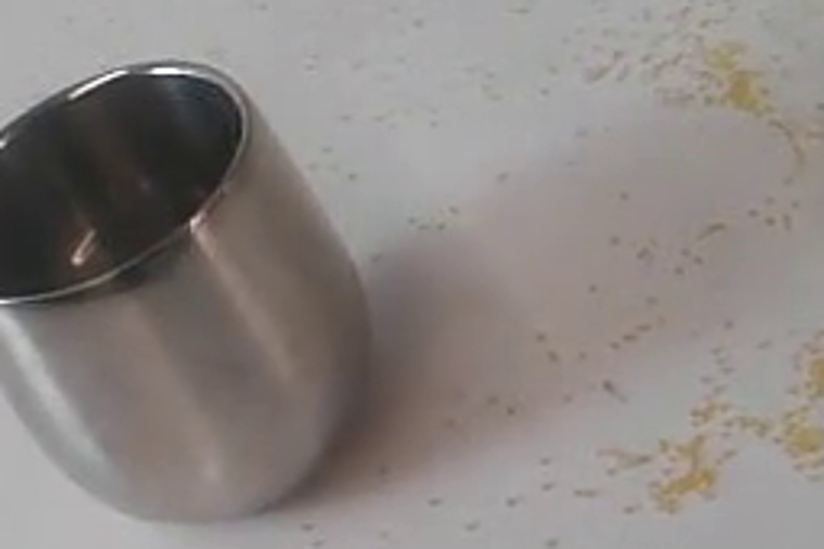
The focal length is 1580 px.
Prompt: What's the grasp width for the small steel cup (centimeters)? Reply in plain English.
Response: About 6.9cm across.

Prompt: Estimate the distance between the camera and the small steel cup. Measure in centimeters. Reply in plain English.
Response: It's roughly 27.6cm from the lens.

